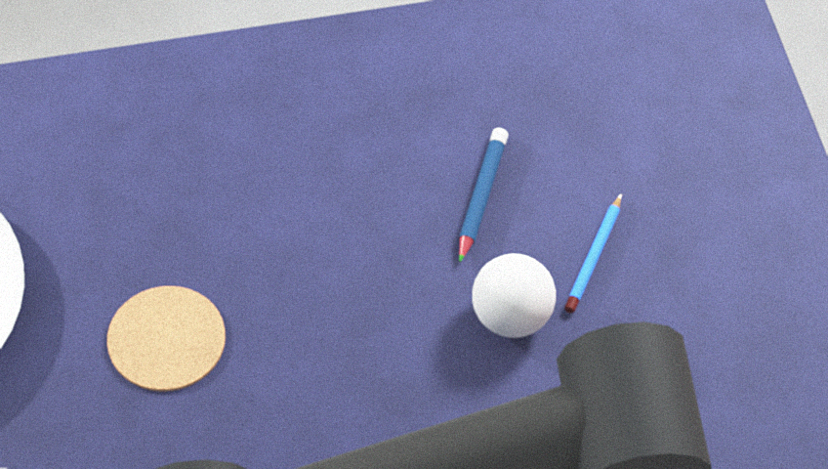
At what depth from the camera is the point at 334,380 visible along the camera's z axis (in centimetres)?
142.3

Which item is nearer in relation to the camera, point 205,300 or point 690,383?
point 690,383

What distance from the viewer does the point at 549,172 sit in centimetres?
153.4

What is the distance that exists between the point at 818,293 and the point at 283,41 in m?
0.518

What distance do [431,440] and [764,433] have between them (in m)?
0.402

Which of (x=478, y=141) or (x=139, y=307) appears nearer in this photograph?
(x=139, y=307)

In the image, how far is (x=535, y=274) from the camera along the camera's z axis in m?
1.407

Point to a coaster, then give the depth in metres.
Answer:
(166,338), 1.434 metres

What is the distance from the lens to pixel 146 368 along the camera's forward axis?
1.419 metres

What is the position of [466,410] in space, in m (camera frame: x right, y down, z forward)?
(0.041, 0.139, 1.412)

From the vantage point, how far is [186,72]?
1.579m

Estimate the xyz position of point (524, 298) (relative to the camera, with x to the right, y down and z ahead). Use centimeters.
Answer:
(8.7, 5.0, 139.7)

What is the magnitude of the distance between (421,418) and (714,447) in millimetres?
231

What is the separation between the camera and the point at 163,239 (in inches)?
58.56

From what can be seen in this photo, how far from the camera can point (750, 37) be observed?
5.310 feet

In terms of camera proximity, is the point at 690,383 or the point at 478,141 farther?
the point at 478,141

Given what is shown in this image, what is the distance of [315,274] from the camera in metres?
1.474

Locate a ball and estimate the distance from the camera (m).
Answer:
[514, 295], 1.396 m

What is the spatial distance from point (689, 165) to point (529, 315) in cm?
23.8
